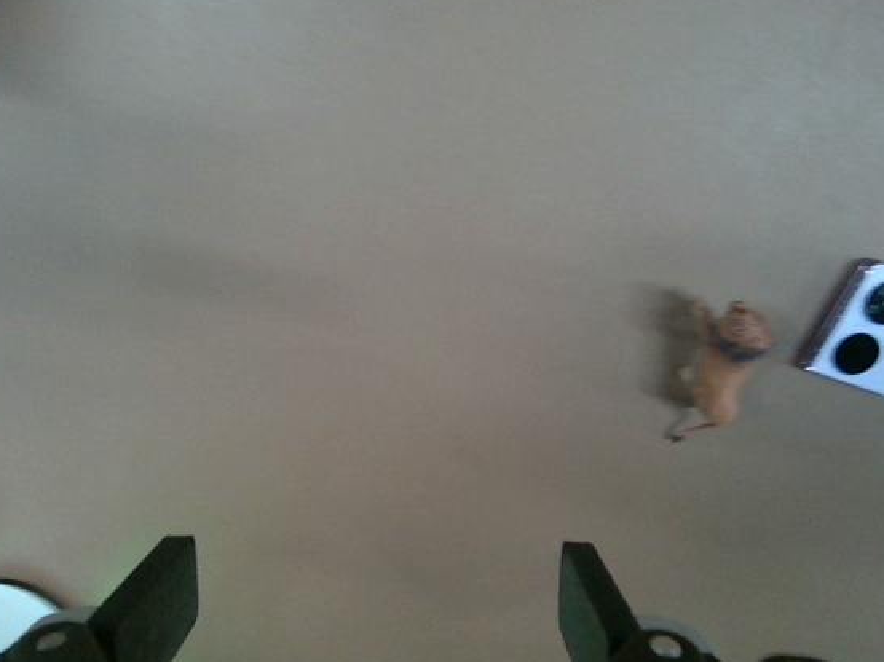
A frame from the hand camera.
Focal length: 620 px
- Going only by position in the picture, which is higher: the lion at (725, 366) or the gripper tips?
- In the picture, the lion at (725, 366) appears higher than the gripper tips.
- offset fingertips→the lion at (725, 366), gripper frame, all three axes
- Relative to the gripper's fingertips, the lion at (725, 366) is positioned 20.8 centimetres right, 2.7 centimetres up and 23.7 centimetres forward.
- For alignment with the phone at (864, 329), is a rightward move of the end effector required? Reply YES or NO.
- YES
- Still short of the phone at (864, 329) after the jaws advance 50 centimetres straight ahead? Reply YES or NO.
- NO
